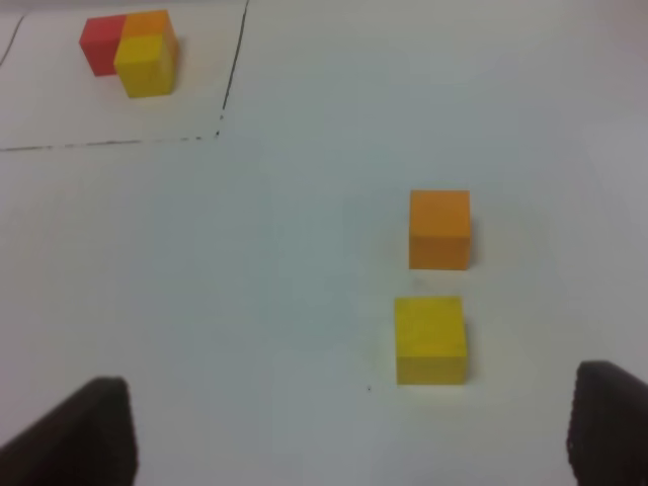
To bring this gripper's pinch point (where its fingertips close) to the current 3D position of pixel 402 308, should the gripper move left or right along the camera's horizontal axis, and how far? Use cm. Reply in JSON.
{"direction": "right", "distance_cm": 4.4}

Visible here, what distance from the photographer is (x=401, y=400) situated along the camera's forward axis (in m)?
0.38

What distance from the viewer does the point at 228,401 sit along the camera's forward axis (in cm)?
38.8

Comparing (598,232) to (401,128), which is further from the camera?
(401,128)

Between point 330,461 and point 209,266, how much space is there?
6.70 inches

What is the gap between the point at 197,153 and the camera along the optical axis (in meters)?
0.53

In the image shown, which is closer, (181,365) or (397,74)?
(181,365)

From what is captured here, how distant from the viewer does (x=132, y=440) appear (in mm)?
120

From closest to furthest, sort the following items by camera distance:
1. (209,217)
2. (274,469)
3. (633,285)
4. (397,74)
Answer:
(274,469)
(633,285)
(209,217)
(397,74)

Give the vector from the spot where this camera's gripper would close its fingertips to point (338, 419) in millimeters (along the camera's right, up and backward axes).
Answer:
(5, -77, -254)

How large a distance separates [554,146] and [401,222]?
14.6cm

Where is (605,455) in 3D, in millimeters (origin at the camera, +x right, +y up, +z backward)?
(48, -36, -106)

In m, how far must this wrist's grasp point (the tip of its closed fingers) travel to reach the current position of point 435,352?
0.25

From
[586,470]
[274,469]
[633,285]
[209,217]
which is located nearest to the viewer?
[586,470]

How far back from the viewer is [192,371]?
1.322ft

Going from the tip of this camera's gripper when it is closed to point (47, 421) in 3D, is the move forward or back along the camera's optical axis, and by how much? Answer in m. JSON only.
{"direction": "back", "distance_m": 0.022}

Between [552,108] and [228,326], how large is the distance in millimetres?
329

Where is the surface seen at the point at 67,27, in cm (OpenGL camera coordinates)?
(-27.9, 23.3, -67.2)

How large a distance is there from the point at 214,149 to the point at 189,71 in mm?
118

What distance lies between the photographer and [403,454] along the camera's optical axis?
0.36 m

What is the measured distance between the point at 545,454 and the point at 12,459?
1.069 ft

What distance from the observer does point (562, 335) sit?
1.301ft

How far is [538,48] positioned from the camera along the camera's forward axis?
58.2 cm

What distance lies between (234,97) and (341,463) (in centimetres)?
35.3

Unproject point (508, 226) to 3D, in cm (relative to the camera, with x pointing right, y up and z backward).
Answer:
(13.4, 1.3, -45.5)

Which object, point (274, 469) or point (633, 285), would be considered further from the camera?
point (633, 285)

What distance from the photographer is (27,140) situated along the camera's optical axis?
22.11 inches
